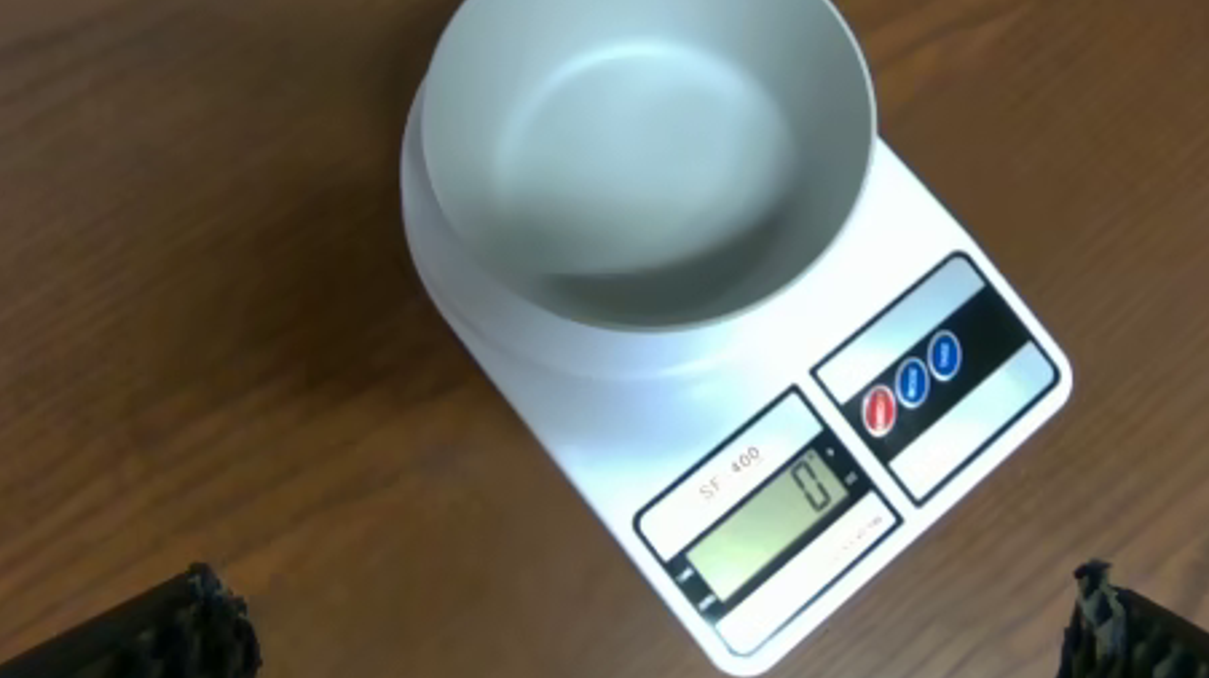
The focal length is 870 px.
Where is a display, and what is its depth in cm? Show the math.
Position in the image: (802, 491)
Endpoints: (704, 578), (830, 470)
Apparent size = √((830 - 704)² + (578 - 470)²) = 166 px
Actual size ≈ 5.1 cm
Distance from the camera = focal length × actual size / apparent size = 870 × 5.1 / 166 = 26.7 cm
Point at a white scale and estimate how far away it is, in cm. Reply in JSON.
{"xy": [768, 438], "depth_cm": 27.2}
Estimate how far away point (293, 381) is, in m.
0.29
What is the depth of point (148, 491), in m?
0.28
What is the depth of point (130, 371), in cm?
29.0
